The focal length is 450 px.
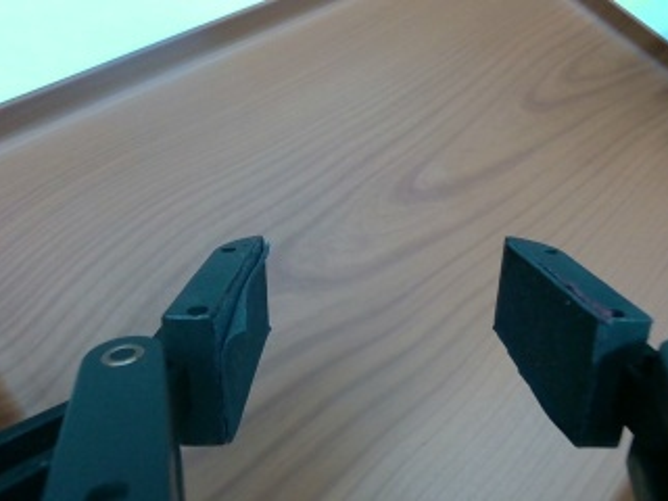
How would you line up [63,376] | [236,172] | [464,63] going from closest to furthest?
[63,376] < [236,172] < [464,63]

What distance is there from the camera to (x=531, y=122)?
0.238 meters

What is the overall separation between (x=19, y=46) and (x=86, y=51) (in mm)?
28

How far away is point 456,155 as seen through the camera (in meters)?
0.220

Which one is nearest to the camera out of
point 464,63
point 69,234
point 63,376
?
point 63,376

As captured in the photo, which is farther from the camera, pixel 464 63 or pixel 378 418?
pixel 464 63

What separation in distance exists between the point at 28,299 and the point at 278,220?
0.093 m

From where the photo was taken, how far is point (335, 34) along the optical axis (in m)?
0.243

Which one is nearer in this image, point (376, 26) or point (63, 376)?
point (63, 376)

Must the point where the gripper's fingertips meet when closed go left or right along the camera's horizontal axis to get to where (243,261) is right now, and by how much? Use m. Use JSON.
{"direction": "left", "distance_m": 0.029}

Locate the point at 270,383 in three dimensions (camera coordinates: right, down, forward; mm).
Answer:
(-22, 46, 158)

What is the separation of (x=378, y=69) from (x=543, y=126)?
9.2 cm

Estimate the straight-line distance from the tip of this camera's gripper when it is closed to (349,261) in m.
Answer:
0.072

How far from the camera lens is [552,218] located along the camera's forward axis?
0.696 feet

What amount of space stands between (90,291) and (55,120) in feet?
0.264

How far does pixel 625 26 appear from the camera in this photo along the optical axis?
0.283 meters

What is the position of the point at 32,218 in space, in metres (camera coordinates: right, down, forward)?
(-0.113, -0.012, 0.171)

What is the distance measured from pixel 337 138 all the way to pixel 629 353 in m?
0.163

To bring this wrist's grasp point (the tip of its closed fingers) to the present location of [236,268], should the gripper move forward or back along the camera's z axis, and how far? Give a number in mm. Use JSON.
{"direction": "back", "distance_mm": 25}

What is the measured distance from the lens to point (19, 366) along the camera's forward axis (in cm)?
14.7

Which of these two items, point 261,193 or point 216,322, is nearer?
point 216,322

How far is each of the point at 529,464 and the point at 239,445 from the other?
103 millimetres

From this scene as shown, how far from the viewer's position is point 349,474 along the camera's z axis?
0.150 m

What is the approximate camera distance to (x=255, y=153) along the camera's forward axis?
0.200 meters

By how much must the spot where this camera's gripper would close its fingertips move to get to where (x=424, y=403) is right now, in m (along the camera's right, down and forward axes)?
(0.022, 0.048, 0.051)

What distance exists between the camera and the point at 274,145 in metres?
0.204

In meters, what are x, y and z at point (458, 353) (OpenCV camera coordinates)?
(0.048, 0.040, 0.175)
